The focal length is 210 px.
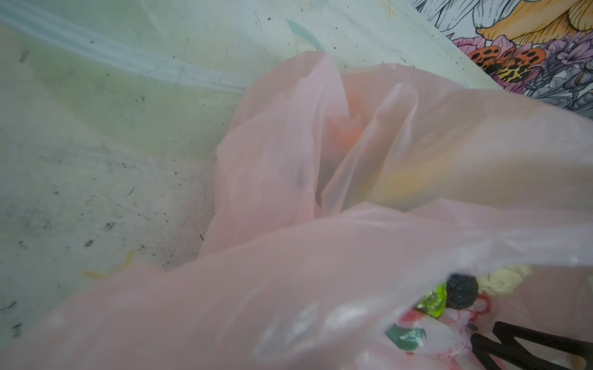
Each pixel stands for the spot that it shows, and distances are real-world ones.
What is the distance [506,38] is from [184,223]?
59.1 cm

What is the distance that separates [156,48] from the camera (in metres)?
0.147

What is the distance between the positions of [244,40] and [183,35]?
0.155ft

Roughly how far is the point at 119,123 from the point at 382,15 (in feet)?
1.088

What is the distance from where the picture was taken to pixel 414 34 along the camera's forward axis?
0.313 m

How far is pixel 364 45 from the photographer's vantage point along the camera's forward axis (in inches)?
9.84

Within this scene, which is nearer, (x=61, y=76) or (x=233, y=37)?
(x=61, y=76)

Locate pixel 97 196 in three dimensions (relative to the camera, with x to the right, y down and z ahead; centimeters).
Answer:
(-10.9, 0.9, 11.7)

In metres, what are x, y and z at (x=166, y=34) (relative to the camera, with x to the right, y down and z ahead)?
(-0.091, -0.099, 0.152)

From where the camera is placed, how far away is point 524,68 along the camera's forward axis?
429 millimetres

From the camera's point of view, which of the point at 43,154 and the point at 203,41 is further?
the point at 203,41

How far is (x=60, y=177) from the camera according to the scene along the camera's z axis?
0.113m

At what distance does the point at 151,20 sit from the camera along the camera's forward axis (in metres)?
0.149

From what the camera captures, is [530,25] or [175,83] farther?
[530,25]

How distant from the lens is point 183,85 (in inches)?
5.89

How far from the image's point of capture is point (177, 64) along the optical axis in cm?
15.1

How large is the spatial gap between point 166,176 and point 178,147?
0.80 inches

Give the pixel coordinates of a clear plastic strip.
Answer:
[128,60]
